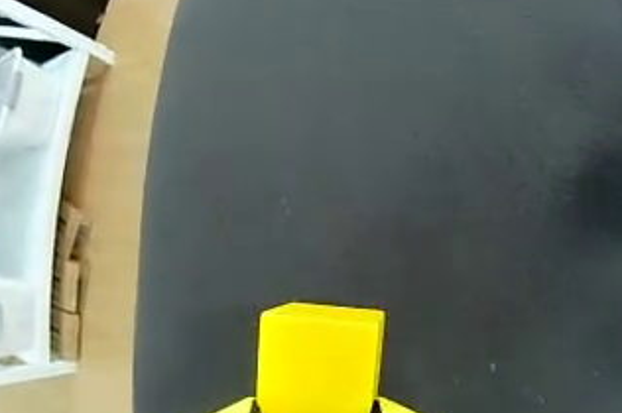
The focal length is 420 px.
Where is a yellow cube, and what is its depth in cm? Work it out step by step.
Location: (319, 360)
Opposite edges: (258, 363), (378, 374)
Size in pixels = sqrt((378 - 258)^2 + (374 - 363)^2) = 121 px
Physical size ≈ 3.2 cm
Distance from the camera = focal length * physical size / size in pixels = 420 * 3.2 / 121 = 11.1 cm
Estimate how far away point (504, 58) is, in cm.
13.1
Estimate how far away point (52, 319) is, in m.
1.13
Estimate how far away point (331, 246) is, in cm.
15.1
